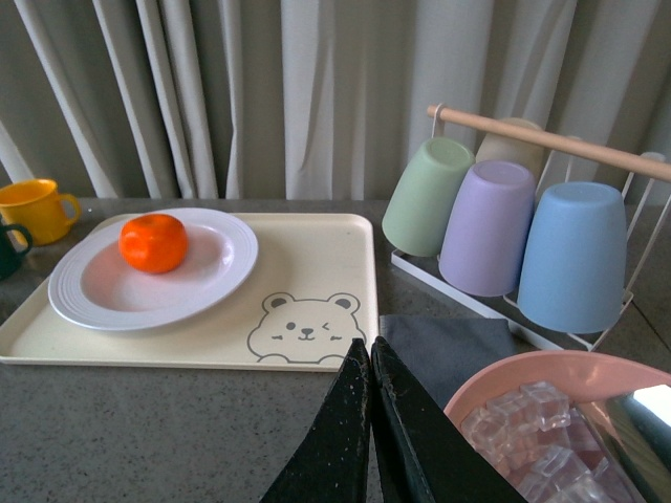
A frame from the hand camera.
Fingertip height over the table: 8.8 inches
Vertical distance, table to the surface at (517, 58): 8.1 inches
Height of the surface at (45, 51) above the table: 8.7 inches
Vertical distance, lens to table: 11.8 inches
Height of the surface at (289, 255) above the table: 0.0 inches
